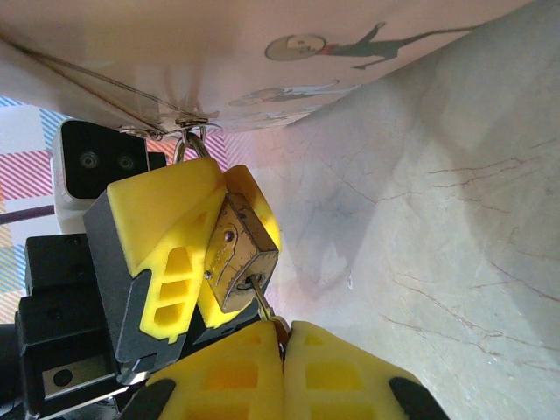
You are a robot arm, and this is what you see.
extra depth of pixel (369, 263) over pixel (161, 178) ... 0.045 meters
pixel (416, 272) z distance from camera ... 0.119 meters
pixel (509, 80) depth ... 0.075 meters
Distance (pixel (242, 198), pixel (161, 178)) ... 0.026 meters
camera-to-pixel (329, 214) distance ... 0.190 meters
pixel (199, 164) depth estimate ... 0.108 meters
